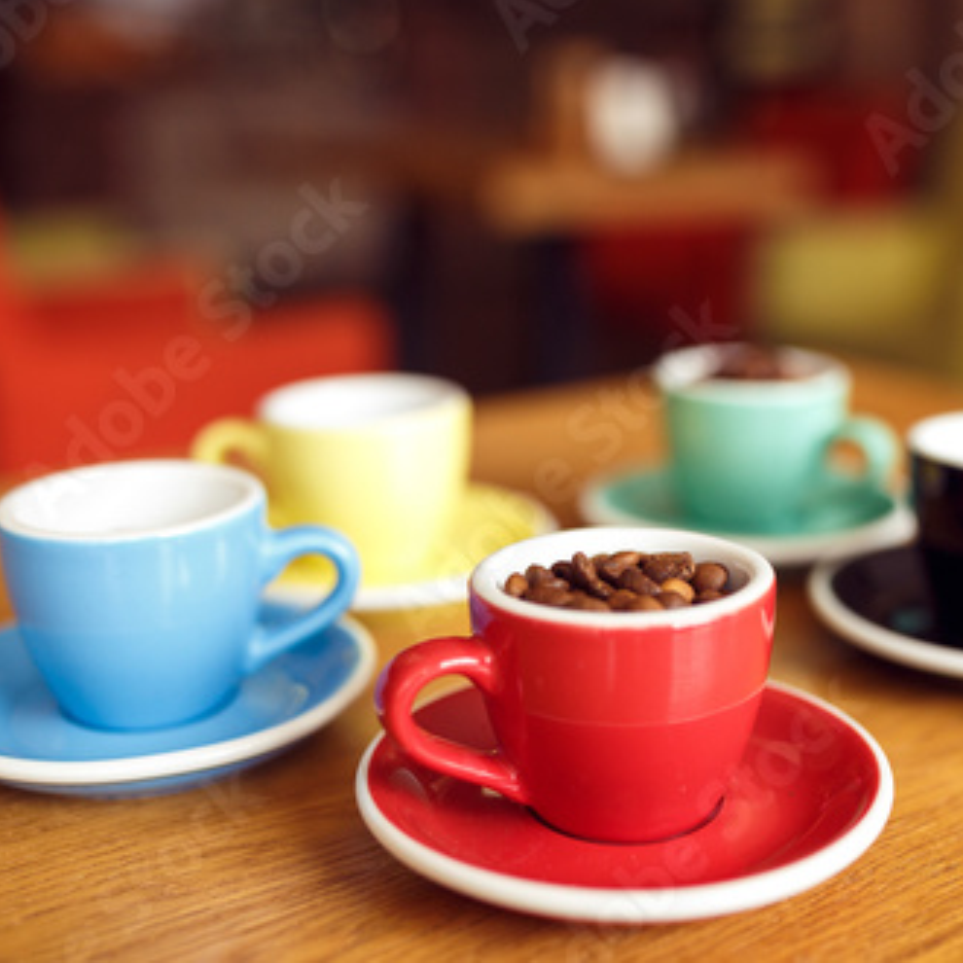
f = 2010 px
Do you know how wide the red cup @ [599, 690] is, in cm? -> 8.7 cm.
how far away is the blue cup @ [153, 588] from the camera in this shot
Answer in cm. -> 50.0 cm.
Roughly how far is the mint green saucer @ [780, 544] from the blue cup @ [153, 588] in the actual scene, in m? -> 0.214 m.
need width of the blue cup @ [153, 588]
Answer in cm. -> 8.8 cm.
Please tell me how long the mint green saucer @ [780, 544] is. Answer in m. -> 0.113 m.
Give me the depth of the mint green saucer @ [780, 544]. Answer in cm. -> 63.4 cm.
